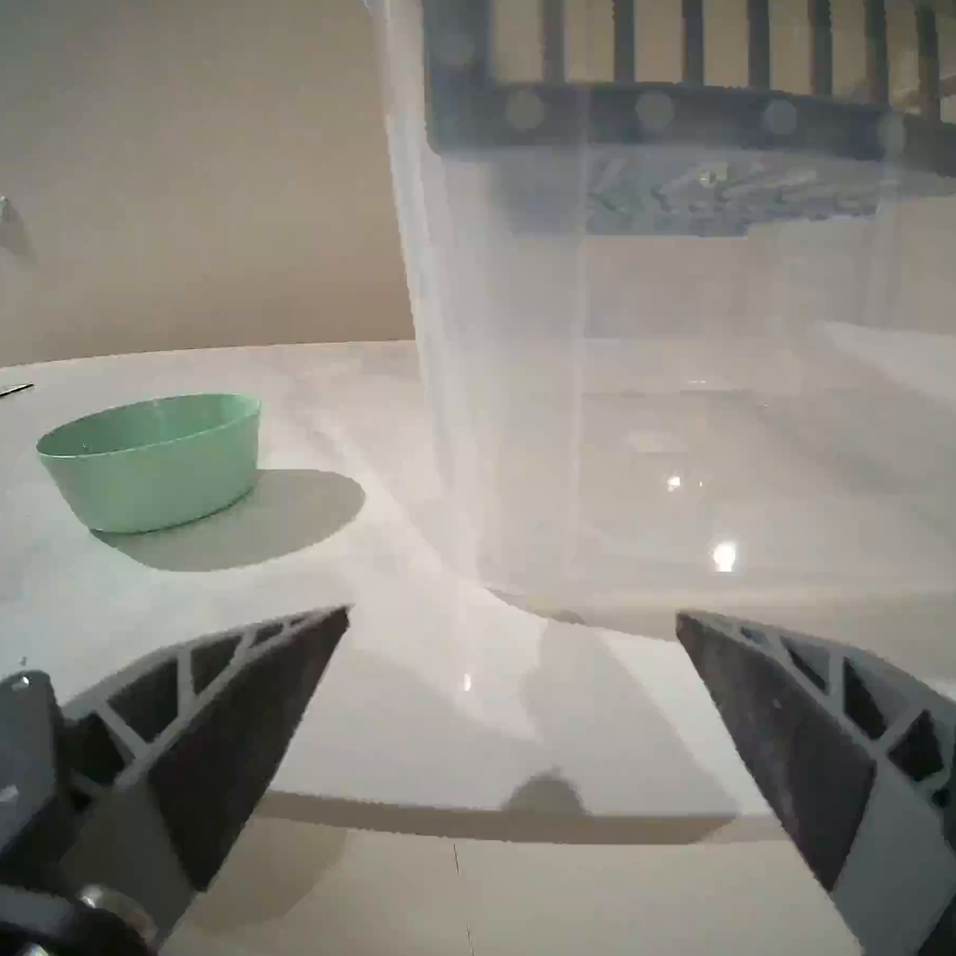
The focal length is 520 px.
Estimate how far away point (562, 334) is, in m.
0.145
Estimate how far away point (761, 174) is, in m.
0.127
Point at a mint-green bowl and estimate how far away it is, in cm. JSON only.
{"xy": [149, 464], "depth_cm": 21.8}
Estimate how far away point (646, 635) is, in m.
0.169
